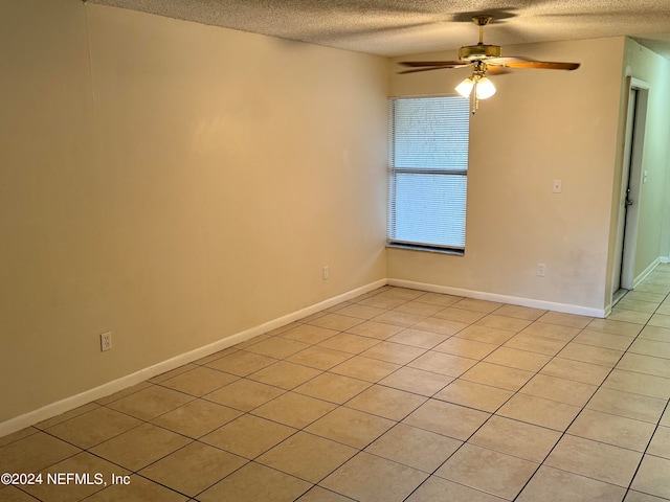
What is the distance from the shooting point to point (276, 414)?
128 inches

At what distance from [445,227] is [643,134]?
6.64ft

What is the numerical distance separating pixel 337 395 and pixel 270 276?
1.44m

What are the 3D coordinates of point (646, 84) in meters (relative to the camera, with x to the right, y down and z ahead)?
(2.79, -1.50, 5.16)

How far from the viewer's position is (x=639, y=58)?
494cm

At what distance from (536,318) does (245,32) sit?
3.32 meters

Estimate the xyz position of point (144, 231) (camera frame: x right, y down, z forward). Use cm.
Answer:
(-120, -12, 363)

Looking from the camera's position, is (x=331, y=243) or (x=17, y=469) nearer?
(x=17, y=469)

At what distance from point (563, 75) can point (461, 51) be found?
1838 mm

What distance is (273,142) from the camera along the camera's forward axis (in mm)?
4508

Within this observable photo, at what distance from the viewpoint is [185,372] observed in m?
3.87

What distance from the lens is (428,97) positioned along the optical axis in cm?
558

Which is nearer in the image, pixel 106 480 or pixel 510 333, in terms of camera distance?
pixel 106 480

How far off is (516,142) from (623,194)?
1.12 m

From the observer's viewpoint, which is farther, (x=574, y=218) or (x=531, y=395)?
(x=574, y=218)

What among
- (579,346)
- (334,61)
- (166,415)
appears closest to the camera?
(166,415)

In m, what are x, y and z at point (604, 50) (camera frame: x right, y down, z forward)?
(2.15, -1.60, 4.59)

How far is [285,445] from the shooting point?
2924mm

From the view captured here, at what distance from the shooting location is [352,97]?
532 centimetres

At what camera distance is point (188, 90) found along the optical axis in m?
3.81

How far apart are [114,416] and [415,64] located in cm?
270

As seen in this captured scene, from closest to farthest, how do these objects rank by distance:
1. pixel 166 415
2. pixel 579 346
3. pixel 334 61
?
pixel 166 415
pixel 579 346
pixel 334 61

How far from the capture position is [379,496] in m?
2.49
